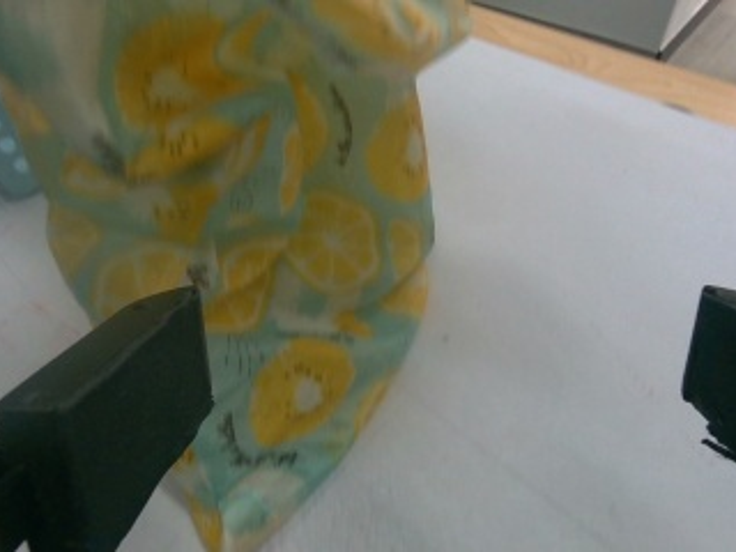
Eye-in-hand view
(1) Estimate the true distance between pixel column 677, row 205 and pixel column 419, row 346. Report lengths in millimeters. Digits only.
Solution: 188
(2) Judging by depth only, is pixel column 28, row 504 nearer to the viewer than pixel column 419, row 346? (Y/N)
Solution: Y
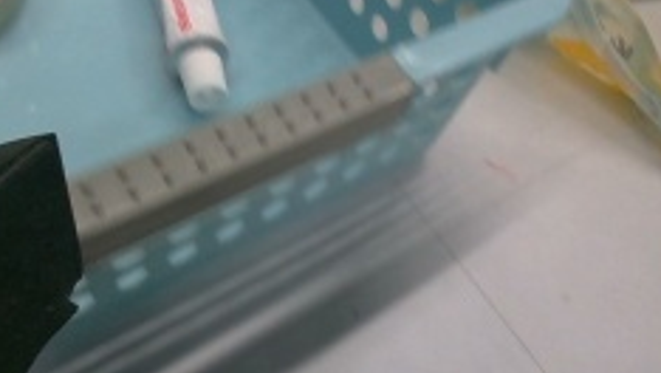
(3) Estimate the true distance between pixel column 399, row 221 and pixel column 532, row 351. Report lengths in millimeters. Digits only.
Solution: 61
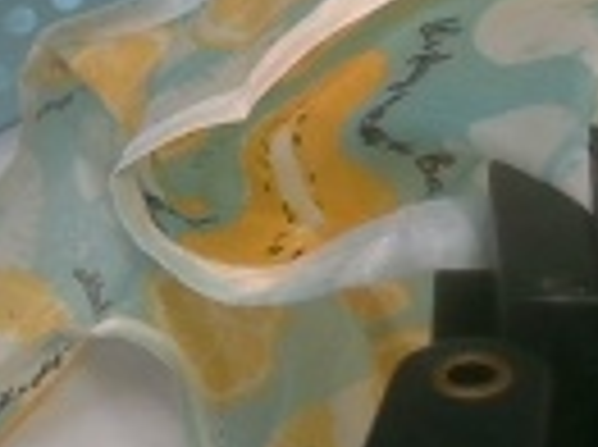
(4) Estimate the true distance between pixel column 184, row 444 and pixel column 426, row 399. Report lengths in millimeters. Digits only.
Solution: 202
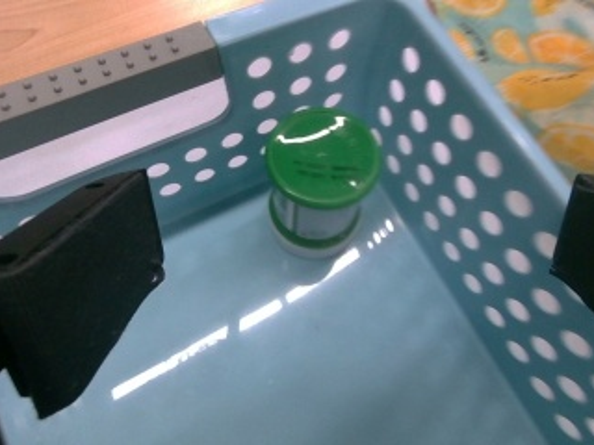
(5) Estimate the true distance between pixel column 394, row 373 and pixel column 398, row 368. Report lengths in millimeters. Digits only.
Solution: 3
